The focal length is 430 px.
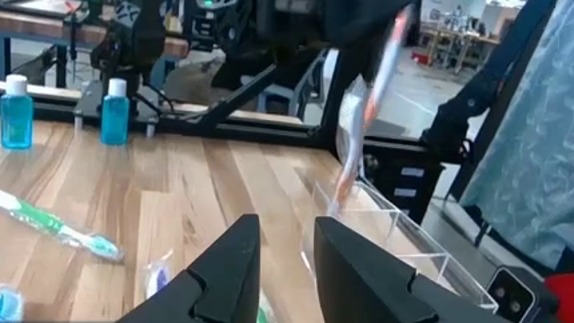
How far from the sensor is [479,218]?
8.677 feet

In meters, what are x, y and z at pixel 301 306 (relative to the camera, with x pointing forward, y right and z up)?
(0.375, 0.011, -0.125)

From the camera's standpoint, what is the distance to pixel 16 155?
512mm

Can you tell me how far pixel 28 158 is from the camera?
51.2 centimetres

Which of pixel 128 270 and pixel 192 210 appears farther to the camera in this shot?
pixel 192 210

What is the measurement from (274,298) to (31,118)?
39.6 centimetres

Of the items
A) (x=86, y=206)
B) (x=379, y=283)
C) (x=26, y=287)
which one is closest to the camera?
(x=379, y=283)

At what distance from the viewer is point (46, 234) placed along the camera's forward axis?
0.382 m

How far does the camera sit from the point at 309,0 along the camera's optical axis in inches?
15.90

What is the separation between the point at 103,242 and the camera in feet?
1.251

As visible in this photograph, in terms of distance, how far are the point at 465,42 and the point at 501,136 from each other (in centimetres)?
199.5

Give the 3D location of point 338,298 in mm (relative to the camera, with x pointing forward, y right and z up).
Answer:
(87, 10, -27)

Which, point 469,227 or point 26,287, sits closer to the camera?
point 26,287

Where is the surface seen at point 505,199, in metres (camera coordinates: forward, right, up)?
(2.468, 1.189, -0.210)

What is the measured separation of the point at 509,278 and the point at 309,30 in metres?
0.289

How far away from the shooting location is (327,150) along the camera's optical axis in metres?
0.792

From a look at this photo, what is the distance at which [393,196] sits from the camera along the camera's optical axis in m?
0.859

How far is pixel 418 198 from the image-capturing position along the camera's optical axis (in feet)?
2.861

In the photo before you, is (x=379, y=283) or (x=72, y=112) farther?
(x=72, y=112)

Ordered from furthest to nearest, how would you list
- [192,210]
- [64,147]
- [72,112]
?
1. [72,112]
2. [64,147]
3. [192,210]

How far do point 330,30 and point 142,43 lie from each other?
33.4cm

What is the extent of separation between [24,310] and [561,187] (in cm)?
236.4

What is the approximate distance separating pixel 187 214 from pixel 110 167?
142mm
